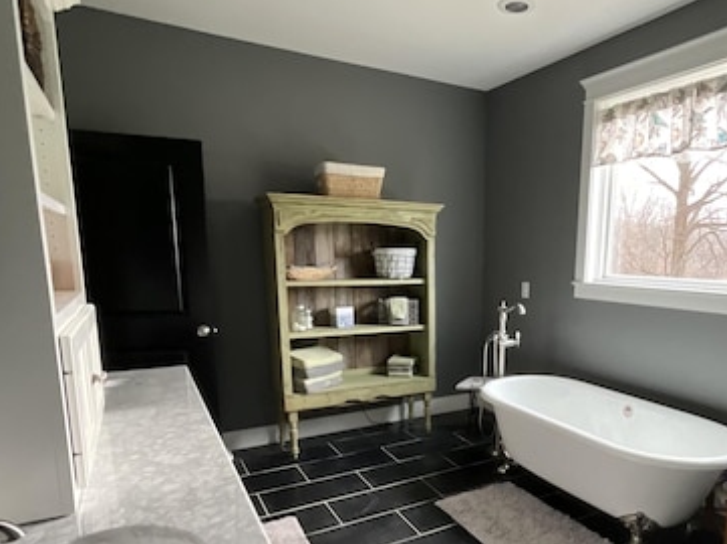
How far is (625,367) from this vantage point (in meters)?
2.92

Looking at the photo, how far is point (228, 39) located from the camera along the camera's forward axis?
3704 mm

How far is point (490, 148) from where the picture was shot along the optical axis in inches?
170

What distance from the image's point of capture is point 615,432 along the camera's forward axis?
2701mm

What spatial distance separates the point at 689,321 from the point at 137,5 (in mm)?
3401

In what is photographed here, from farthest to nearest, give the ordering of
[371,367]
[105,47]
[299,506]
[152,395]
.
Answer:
[371,367], [105,47], [299,506], [152,395]

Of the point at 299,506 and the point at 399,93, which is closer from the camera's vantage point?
the point at 299,506

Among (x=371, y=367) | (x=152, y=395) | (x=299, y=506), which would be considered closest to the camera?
(x=152, y=395)

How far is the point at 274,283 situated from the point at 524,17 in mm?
2133

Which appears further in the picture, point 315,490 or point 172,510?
point 315,490

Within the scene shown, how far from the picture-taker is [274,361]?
146 inches

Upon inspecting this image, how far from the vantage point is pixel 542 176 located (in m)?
3.71

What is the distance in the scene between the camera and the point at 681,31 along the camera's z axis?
2.67m

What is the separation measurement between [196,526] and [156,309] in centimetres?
233

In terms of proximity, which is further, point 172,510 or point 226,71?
point 226,71

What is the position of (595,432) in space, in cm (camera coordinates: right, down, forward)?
(140, 96, 285)

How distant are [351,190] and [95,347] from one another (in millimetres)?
2055

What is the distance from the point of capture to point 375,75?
403 centimetres

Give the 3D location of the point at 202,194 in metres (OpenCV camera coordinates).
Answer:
(-0.85, -0.40, 3.31)

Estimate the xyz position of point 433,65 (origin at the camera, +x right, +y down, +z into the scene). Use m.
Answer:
(0.54, -1.40, 3.87)

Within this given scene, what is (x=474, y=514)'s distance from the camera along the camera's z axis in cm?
250

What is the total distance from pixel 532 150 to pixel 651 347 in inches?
68.5

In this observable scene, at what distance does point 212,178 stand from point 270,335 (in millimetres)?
1050
